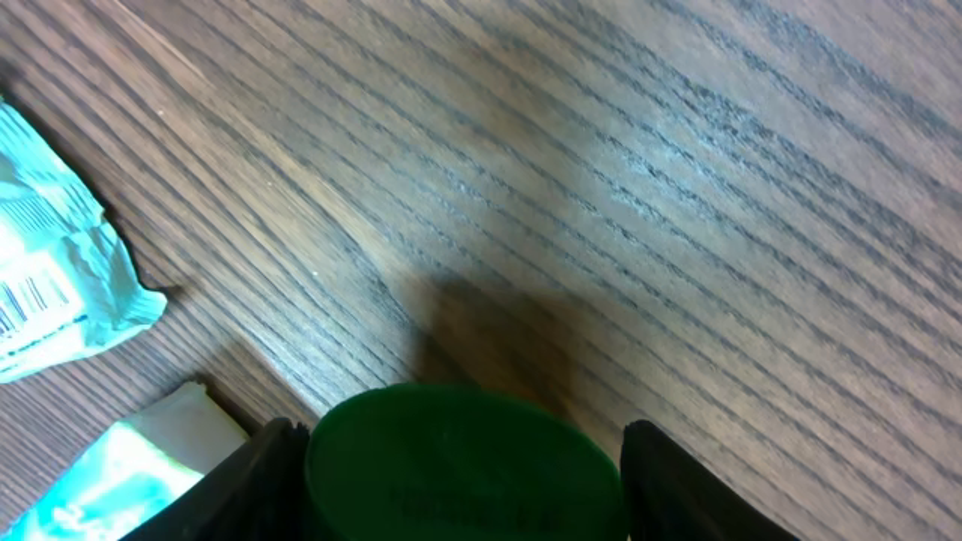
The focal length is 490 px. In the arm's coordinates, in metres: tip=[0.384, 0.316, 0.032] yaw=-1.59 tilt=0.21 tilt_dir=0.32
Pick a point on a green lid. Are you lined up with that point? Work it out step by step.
Green lid: at (442, 463)
Going straight down, the gripper lands at: (475, 446)
Offset right in the image ≈ -0.005 m
Offset up in the image ≈ 0.001 m
Image right, in the arm's axes = (cos(yaw), sin(yaw)) = (cos(-1.59), sin(-1.59)) = (-0.019, -1.000)
Image up, in the arm's axes = (-sin(yaw), cos(yaw)) = (1.000, -0.019)
Move = offset right · image right + offset up · image up = -0.005 · (-0.019, -1.000) + 0.001 · (1.000, -0.019) = (0.001, 0.005) m
Goal = tip + move = (0.384, 0.316) + (0.001, 0.005) = (0.385, 0.321) m
Distance to move = √(0.001² + 0.005²) = 0.005 m
Lined up (within 0.02 m)? 0.005 < 0.02, so yes
